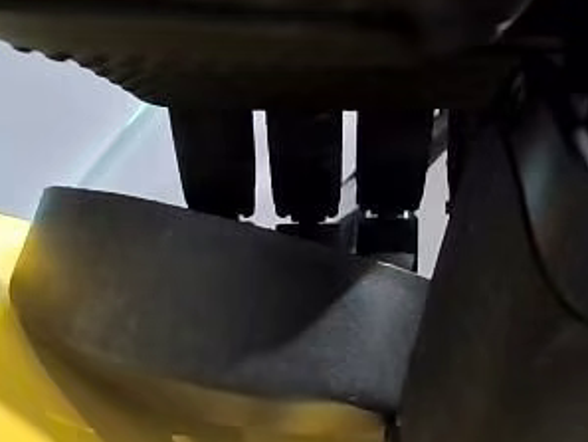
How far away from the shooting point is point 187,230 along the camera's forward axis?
4.56 inches

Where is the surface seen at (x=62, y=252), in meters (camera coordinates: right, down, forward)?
(-0.046, 0.007, 0.127)

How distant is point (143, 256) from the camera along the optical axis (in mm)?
118

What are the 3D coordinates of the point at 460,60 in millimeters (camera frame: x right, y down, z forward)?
(17, -17, 62)

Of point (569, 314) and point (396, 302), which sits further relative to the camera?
point (396, 302)

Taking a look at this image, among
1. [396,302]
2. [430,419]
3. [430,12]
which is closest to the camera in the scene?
[430,12]

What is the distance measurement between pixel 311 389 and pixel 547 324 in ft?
0.178

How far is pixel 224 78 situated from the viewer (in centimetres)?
8.0

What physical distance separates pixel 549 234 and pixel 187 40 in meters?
0.039

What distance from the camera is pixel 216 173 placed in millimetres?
142

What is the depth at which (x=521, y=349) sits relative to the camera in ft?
0.192

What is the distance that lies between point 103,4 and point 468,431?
0.187 feet

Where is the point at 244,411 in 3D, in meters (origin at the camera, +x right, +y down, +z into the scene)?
(-0.009, 0.035, 0.110)

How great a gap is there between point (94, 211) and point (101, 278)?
0.014 m

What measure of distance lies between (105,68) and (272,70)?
20mm

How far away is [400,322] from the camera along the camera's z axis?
10.4cm

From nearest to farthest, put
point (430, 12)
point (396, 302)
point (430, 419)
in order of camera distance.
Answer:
point (430, 12) → point (430, 419) → point (396, 302)

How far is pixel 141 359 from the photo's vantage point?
0.113 metres

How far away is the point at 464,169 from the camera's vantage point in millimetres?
69

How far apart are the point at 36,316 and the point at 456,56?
0.347 feet

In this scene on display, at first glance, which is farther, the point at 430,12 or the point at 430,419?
the point at 430,419

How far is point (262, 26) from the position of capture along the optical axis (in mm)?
54
